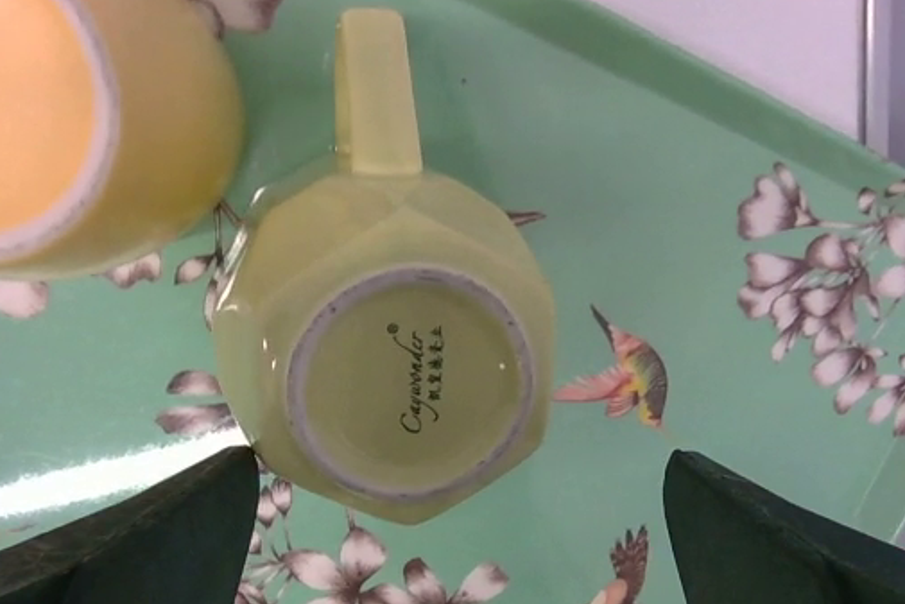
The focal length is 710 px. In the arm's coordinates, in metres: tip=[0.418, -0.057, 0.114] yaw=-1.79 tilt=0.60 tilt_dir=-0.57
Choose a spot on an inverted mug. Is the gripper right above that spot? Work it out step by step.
Inverted mug: at (391, 366)
Spot straight below the gripper: (460, 461)
Offset right in the image ≈ -0.015 m
Offset up in the image ≈ 0.024 m
Image right, in the arm's axes = (cos(yaw), sin(yaw)) = (cos(-1.79), sin(-1.79)) = (-0.217, -0.976)
Image up, in the arm's axes = (-sin(yaw), cos(yaw)) = (0.976, -0.217)
Move = offset right × image right + offset up × image up = -0.015 × (-0.217, -0.976) + 0.024 × (0.976, -0.217) = (0.027, 0.009) m
Goal = tip + move = (0.418, -0.057) + (0.027, 0.009) = (0.445, -0.048) m
Distance to move = √(0.027² + 0.009²) = 0.028 m
Lined up (within 0.02 m)? 0.028 ≥ 0.02, so no
